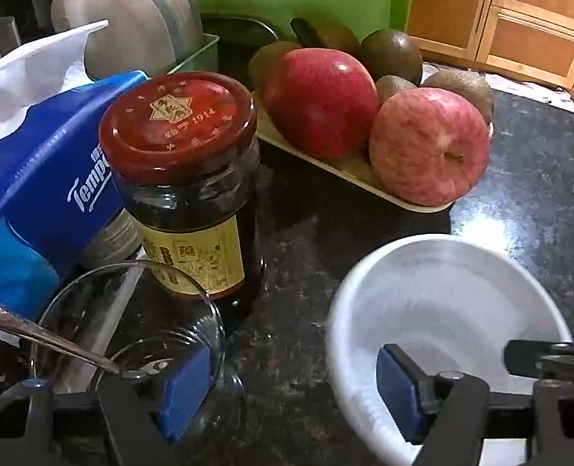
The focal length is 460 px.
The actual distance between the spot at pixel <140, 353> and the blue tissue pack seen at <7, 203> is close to 10 cm.
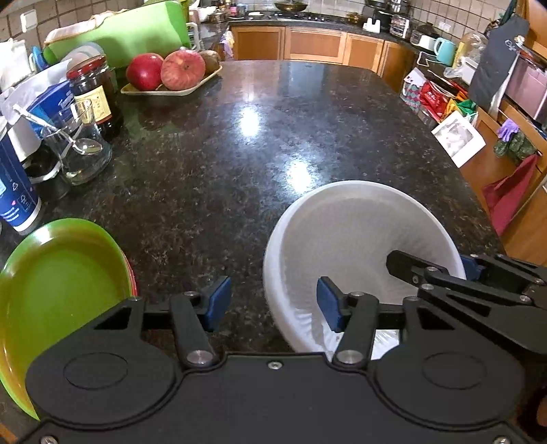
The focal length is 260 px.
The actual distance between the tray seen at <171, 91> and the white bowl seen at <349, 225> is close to 40 cm.
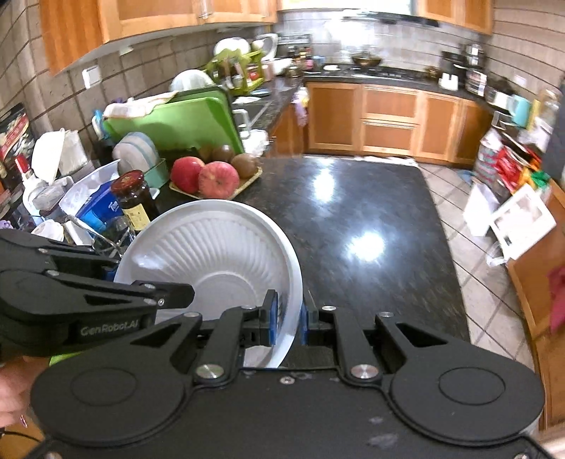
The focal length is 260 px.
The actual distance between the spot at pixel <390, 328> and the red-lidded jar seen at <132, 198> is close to 45 cm.
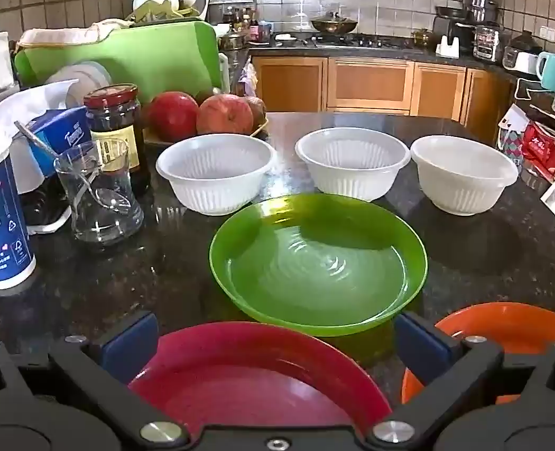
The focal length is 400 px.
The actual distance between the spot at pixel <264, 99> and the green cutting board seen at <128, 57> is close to 204 cm.
